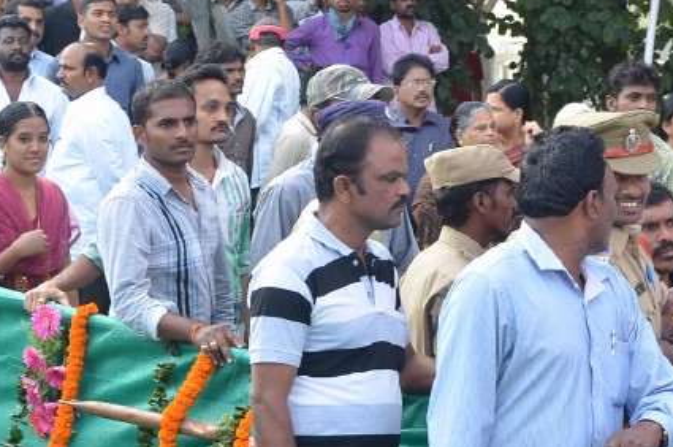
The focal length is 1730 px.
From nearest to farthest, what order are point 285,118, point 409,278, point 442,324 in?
point 442,324, point 409,278, point 285,118

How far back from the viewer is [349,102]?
20.0ft

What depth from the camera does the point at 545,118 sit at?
1377 centimetres

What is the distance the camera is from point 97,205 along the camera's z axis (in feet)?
23.9

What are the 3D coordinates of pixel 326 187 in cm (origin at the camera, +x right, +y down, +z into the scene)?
(-2, -9, 416)

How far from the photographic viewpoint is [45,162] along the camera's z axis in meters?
6.75

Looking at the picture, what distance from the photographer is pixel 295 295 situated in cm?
406

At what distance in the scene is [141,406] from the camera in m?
5.37

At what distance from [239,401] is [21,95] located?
4.44 metres

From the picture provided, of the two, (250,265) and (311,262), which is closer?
(311,262)

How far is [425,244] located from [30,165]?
1.60 metres

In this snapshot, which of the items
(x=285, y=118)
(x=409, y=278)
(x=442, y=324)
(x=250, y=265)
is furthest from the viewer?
(x=285, y=118)

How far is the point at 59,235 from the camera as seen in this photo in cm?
642

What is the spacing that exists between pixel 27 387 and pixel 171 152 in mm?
970

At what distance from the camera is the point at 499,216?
15.3ft

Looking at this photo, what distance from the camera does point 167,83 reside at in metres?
5.55

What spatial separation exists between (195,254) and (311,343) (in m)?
1.43

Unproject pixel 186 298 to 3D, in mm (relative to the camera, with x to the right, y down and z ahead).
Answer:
(-478, 239, 5483)

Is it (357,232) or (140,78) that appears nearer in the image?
(357,232)

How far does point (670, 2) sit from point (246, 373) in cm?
916

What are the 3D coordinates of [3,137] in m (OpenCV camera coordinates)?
(-1.21, -0.31, 6.31)

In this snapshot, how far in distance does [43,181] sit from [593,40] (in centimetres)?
782
